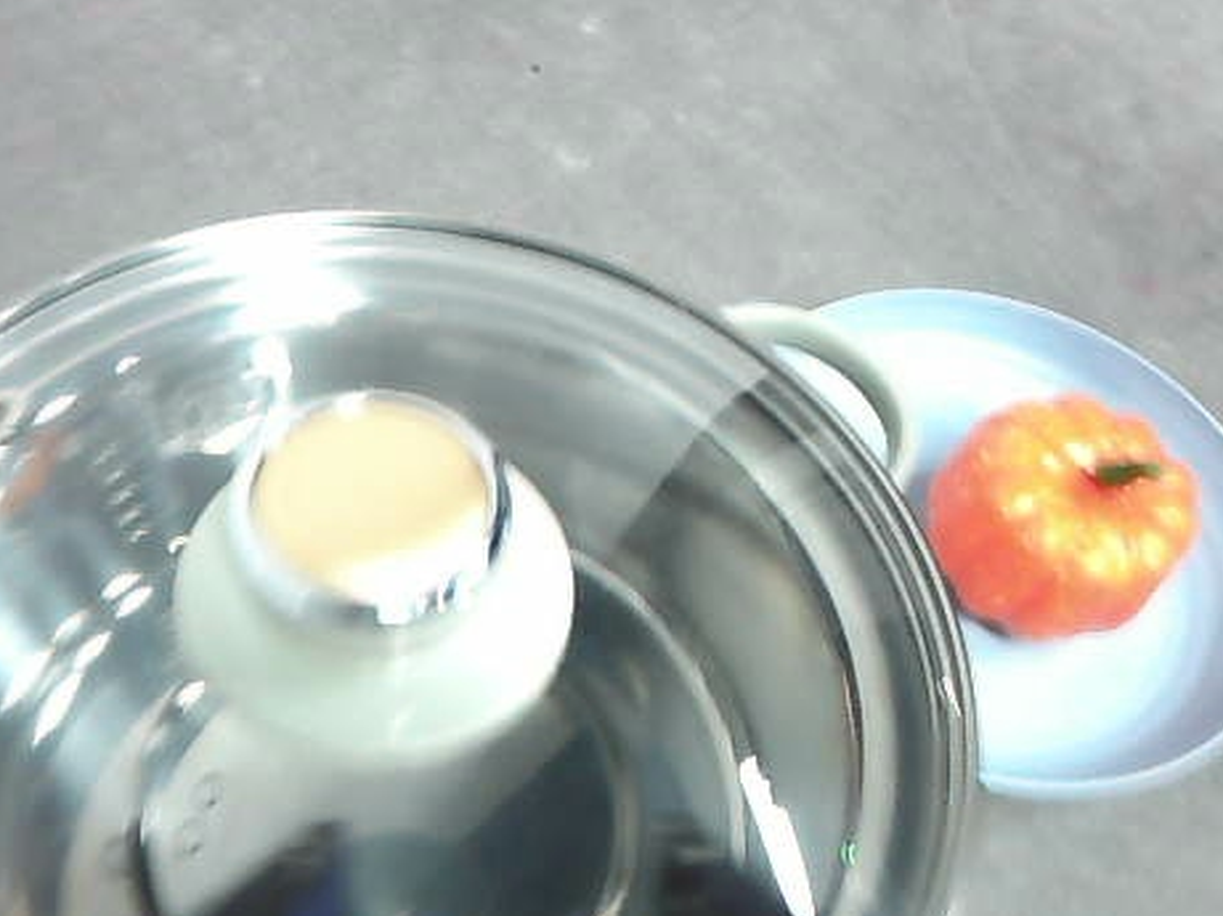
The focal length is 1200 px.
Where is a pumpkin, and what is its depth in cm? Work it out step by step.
Pixel: (1059, 508)
Edges: (977, 615), (1140, 419)
Size in the image = √((1140 − 977)² + (615 − 419)²) = 255 px
Actual size ≈ 7.9 cm
Distance = focal length × actual size / size in the image = 1200 × 7.9 / 255 = 37.2 cm
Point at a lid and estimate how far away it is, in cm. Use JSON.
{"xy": [749, 686], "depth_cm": 28.2}
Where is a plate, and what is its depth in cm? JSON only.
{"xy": [1126, 707], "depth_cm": 39.4}
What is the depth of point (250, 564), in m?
0.19
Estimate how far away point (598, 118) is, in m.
0.53
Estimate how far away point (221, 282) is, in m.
0.29
